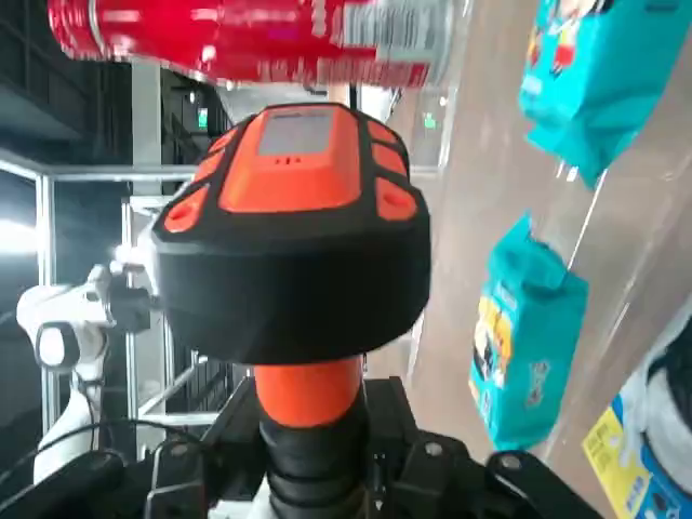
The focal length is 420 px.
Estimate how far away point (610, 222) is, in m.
0.192
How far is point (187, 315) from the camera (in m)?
0.075
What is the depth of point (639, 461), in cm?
17.3
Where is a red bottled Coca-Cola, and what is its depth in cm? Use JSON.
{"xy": [261, 37], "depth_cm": 19.1}
